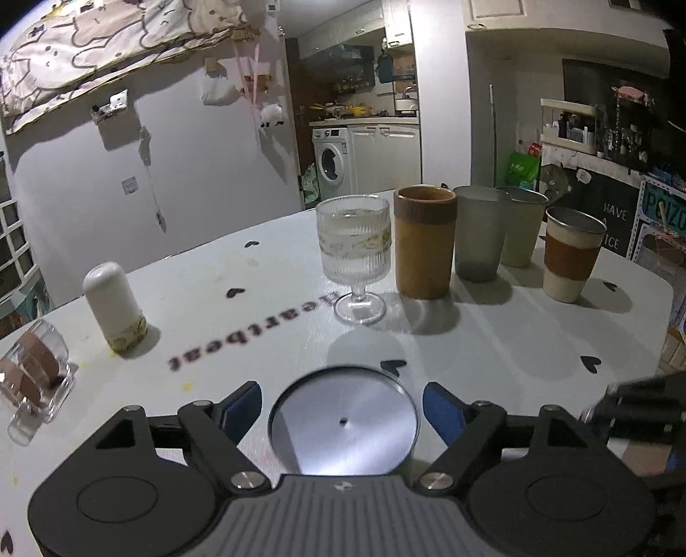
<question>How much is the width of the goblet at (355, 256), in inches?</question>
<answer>2.6 inches</answer>
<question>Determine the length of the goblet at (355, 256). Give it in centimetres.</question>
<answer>13.6 centimetres</answer>
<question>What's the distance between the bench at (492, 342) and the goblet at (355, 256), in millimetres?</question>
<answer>160 millimetres</answer>
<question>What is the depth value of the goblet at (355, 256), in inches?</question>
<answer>11.4 inches</answer>
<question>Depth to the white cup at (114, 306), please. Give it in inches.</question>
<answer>12.3 inches</answer>
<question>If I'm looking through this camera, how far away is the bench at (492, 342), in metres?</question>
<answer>0.294 metres</answer>
